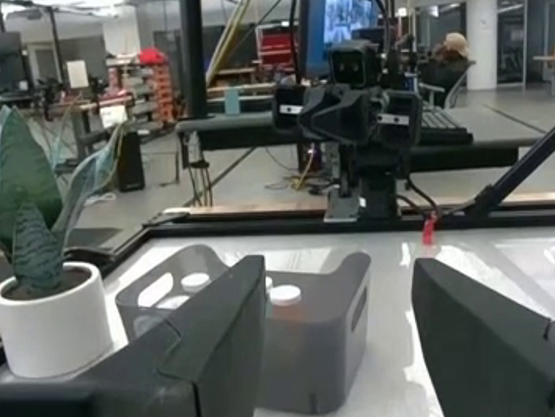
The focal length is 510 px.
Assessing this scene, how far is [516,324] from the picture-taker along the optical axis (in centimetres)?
7.3

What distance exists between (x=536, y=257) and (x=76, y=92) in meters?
4.48

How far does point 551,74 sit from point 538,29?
1.355 ft

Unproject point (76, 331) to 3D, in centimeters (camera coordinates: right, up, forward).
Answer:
(-16.7, -10.2, 43.3)

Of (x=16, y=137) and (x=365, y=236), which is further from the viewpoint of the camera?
(x=365, y=236)

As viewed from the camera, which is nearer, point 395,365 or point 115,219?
point 395,365

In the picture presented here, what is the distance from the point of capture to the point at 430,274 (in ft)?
0.31

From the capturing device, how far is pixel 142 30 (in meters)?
4.58

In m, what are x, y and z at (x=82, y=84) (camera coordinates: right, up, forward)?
(-1.670, 1.070, 4.380)

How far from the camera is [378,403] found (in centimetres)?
35.1

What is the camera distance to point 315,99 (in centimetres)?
53.9

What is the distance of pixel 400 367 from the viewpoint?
381 mm

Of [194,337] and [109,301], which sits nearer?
[194,337]

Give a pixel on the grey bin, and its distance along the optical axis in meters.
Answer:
(315,334), 0.345 meters

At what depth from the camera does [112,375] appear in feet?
0.20

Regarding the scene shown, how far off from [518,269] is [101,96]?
14.406ft

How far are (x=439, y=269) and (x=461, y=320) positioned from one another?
16mm

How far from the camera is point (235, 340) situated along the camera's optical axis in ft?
0.25
